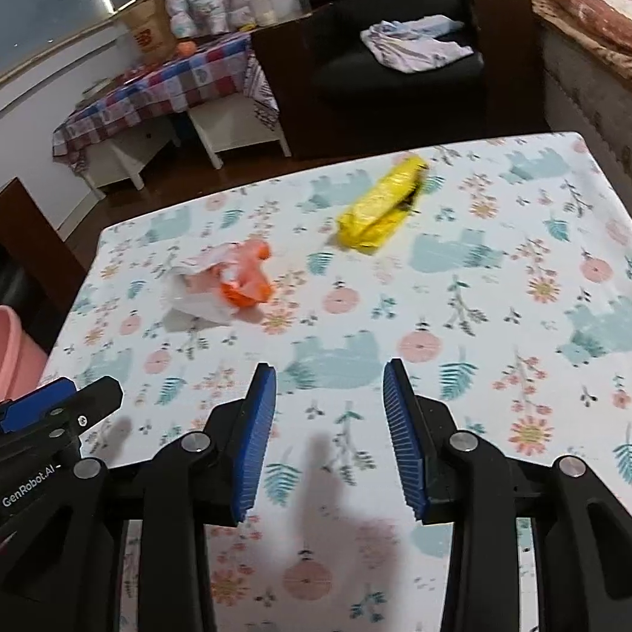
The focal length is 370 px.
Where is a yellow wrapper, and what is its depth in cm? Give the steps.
Pixel: (382, 207)
Edge pixels: (369, 189), (402, 223)
Apparent span = √((402 − 369)² + (223 − 189)²) = 47 px
Actual span ≈ 3.5 cm
Depth = focal length × actual span / apparent span = 370 × 3.5 / 47 = 27.6 cm
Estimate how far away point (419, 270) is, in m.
0.241
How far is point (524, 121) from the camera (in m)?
1.023
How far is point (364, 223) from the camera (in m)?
0.260
